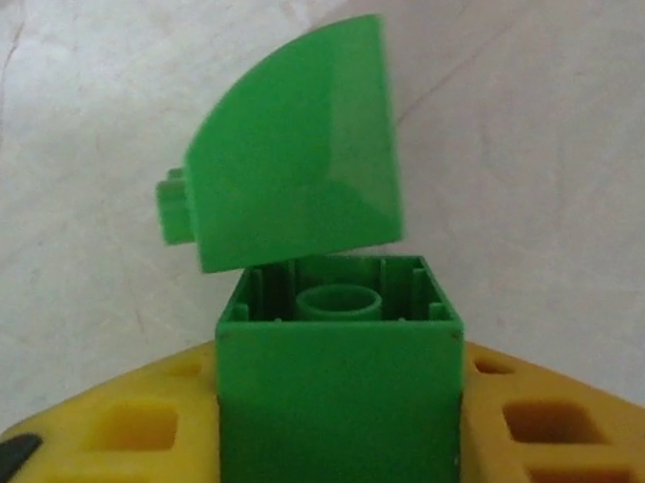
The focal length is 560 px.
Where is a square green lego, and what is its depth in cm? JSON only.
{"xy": [339, 385], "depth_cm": 6.7}
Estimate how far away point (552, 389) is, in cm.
7.3
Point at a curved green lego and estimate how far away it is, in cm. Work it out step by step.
Position in the image: (298, 156)
Opposite edges: (185, 161), (392, 127)
Size in pixels = sqrt((392 - 185)^2 + (161 - 127)^2) = 210 px
True size: about 2.8 cm
Distance = focal length * true size / size in pixels = 560 * 2.8 / 210 = 7.5 cm
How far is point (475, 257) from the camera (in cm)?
11.6
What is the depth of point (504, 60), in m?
0.113
